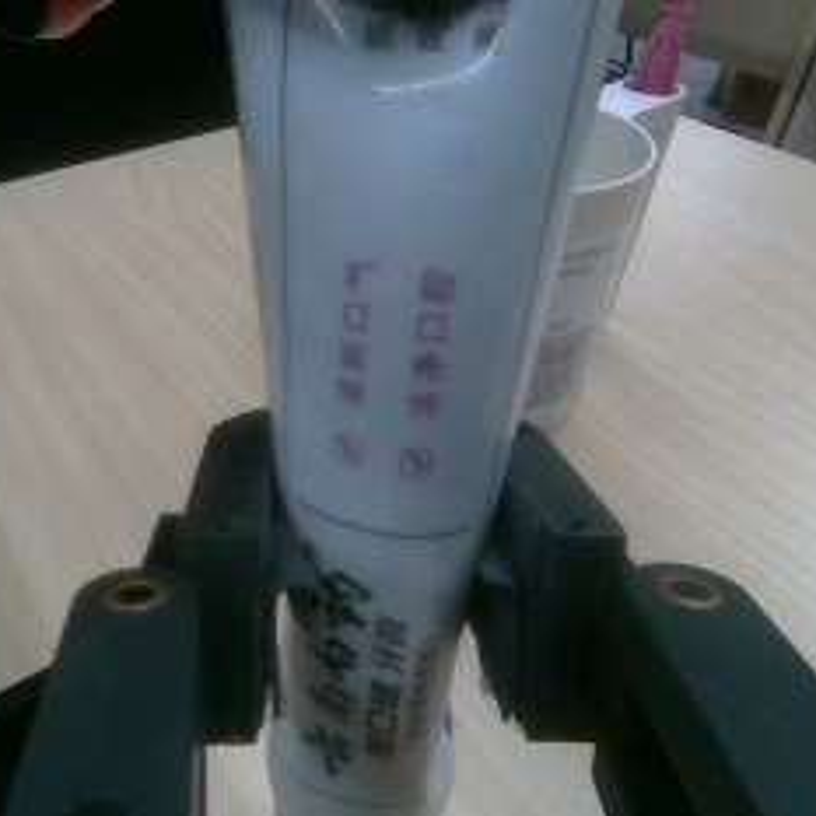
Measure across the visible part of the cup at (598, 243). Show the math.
Physical size: about 9.8 cm
Edges: (552, 424), (630, 123)
Size in pixels = sqrt((630 - 552)^2 + (424 - 123)^2) = 311 px
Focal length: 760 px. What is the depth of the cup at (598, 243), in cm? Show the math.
Distance from the camera = focal length * physical size / size in pixels = 760 * 9.8 / 311 = 23.9 cm
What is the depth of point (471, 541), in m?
0.073
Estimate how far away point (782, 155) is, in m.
0.451
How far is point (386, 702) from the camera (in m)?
0.079
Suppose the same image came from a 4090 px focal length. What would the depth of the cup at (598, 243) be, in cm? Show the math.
Distance from the camera = focal length * physical size / size in pixels = 4090 * 9.8 / 311 = 128.9 cm
